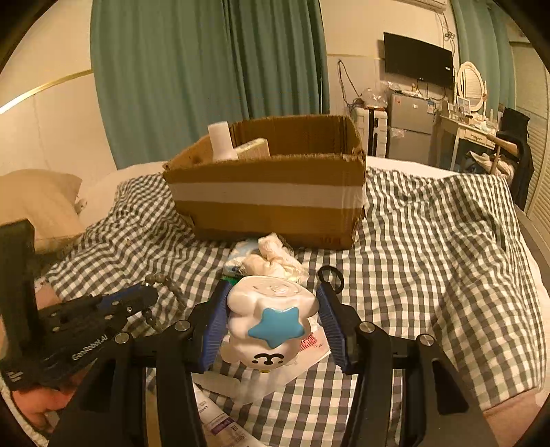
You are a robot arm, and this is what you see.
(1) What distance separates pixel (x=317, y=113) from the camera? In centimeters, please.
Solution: Relative to the camera, pixel (x=317, y=113) sits at a depth of 186.8 cm.
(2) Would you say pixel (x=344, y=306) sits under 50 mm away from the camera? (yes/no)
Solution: no
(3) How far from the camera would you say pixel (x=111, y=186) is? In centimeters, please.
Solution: Relative to the camera, pixel (x=111, y=186) sits at a depth of 64.7 cm.
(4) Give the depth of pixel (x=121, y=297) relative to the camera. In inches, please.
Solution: The z-distance from the camera to pixel (x=121, y=297) is 5.8 in.
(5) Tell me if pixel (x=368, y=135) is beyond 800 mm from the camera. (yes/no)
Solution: yes
